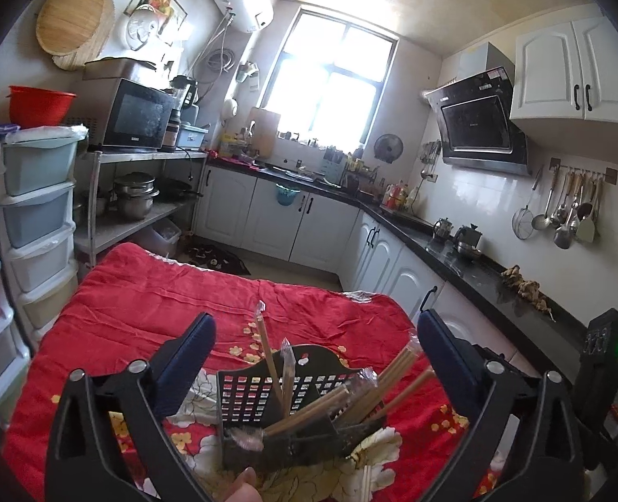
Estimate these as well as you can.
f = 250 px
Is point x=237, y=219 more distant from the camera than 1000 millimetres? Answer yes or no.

yes

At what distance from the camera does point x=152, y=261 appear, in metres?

approximately 0.513 metres

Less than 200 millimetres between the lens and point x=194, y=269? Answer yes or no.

no

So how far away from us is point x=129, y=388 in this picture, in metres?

approximately 0.053 metres

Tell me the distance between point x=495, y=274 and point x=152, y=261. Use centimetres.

approximately 135.7 centimetres

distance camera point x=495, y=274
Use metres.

approximately 0.956 metres

